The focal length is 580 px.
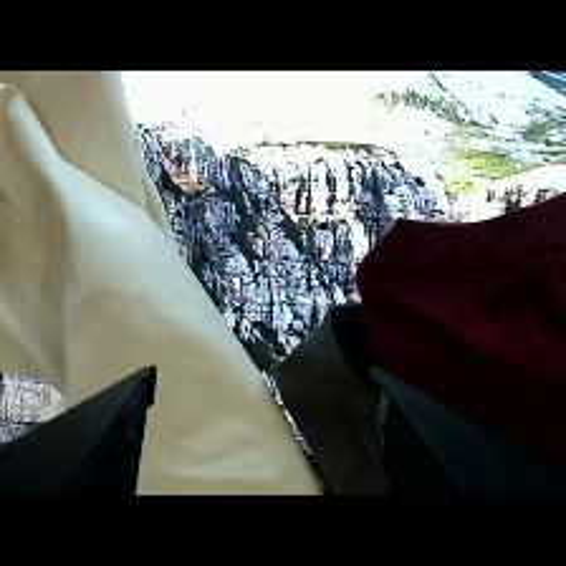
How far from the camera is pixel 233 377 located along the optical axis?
0.430 m

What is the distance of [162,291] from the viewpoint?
1.425 ft

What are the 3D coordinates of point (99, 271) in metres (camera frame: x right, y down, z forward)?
(-0.108, -0.031, 0.428)

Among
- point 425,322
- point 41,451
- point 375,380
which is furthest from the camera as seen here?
point 425,322

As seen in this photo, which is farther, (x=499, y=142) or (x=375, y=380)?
(x=499, y=142)

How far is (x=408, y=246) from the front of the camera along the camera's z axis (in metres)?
0.355

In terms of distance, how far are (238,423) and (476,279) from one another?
0.196m

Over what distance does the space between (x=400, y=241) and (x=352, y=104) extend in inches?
5.26

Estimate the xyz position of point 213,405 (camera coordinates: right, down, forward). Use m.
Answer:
(-0.024, 0.069, 0.433)

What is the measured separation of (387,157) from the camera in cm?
42.7

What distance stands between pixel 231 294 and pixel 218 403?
8.3 cm

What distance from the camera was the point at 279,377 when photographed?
403 mm

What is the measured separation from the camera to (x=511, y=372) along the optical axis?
12.81 inches

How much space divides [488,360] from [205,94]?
10.92 inches

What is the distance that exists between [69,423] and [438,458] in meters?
0.078

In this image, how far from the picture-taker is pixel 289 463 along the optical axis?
42.6cm

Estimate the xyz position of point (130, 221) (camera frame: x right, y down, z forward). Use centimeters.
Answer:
(-8.7, -7.0, 43.7)

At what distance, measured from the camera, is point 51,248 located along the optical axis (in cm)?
43.8

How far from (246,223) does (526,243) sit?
19.5 cm

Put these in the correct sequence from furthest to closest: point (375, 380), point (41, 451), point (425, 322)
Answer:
point (425, 322)
point (375, 380)
point (41, 451)

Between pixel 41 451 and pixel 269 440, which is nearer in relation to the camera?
pixel 41 451

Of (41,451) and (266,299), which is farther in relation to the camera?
(266,299)

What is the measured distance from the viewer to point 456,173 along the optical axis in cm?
42.1
